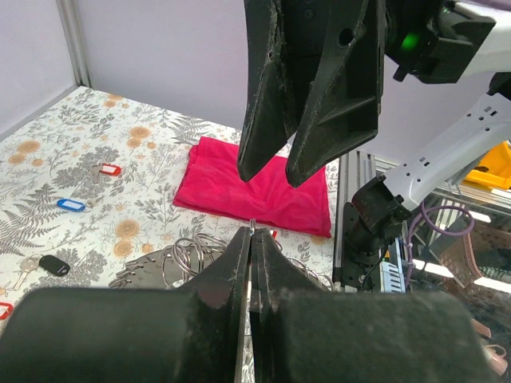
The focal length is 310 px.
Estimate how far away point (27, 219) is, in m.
0.52
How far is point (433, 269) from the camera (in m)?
0.60
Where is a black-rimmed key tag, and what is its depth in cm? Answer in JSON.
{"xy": [56, 266], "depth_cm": 46.6}
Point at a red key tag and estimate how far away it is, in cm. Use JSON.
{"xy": [107, 169], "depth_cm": 62.2}
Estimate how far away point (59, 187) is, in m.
0.57
